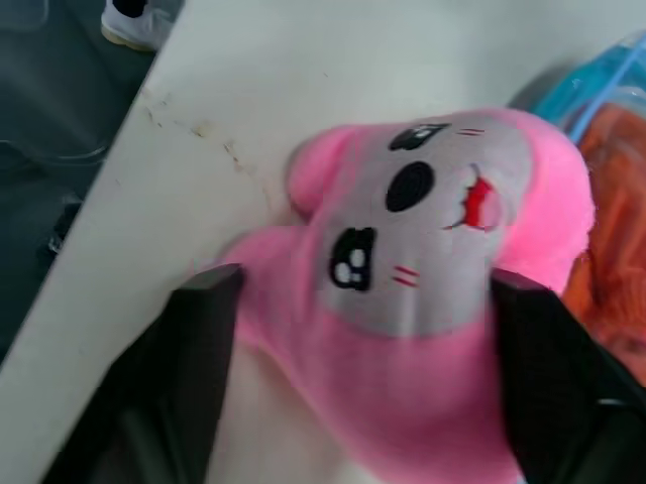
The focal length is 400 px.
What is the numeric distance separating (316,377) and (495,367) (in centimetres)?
3.6

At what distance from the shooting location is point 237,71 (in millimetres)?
153

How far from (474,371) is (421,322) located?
0.52 inches

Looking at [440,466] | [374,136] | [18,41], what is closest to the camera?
[440,466]

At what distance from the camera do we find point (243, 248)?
12.0 cm

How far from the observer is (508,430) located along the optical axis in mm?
79

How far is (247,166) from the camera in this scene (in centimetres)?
13.9

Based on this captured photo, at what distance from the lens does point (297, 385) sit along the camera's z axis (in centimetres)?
9.3

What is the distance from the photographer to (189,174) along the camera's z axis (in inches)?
5.13

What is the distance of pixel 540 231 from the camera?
0.303 feet

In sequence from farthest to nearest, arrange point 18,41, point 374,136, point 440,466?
point 18,41, point 374,136, point 440,466

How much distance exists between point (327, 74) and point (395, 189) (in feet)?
0.32

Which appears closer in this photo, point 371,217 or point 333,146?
point 371,217

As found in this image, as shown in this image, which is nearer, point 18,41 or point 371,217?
point 371,217

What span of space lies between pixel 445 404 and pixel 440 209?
4.0cm

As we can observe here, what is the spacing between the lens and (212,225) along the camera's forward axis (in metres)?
0.12

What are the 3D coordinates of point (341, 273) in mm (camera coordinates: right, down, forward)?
(5, 7, 86)

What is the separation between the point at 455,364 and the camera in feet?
0.24

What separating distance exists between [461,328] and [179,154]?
103 mm

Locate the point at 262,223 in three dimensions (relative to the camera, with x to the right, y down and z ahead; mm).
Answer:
(-18, -6, 132)

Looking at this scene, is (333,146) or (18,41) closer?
(333,146)

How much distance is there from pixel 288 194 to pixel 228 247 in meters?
0.03

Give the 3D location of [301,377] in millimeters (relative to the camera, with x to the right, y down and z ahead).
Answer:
(-4, 31, 90)
